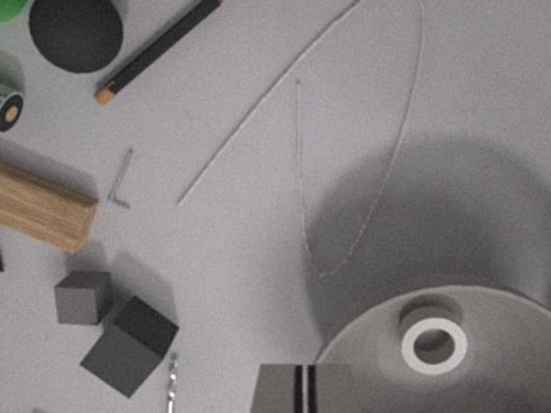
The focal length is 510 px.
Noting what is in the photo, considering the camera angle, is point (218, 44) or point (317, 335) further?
point (317, 335)

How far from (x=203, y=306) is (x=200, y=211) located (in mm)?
82

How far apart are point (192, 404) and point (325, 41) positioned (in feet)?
1.061

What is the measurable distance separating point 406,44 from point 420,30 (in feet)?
0.041

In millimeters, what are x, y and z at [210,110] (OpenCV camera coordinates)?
(-47, -70, 374)

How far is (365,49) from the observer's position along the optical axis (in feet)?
1.155

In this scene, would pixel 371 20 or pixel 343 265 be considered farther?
pixel 343 265

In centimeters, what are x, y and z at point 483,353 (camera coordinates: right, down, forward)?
(16.9, 12.0, 40.6)

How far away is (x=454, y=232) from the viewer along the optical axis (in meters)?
0.385

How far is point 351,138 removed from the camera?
0.371m

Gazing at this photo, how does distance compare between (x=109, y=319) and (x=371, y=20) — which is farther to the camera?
(x=109, y=319)

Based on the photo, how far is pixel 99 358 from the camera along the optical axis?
1.276 ft

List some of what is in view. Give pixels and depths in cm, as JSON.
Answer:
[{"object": "block", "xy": [84, 297], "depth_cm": 39.2}, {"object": "cube", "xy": [131, 347], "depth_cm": 38.4}, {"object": "pencil", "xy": [156, 49], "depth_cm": 35.5}, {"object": "hex key", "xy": [118, 181], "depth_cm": 39.2}, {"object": "ball", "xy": [76, 33], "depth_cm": 31.3}, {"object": "bowl", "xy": [493, 366], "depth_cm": 40.6}]

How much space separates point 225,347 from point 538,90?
31.3cm

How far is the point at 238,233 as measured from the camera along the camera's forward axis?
40.0cm

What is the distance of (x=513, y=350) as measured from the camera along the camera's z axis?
1.279 ft

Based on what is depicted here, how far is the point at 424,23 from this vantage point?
0.341 metres

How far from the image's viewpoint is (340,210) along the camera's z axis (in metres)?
0.388
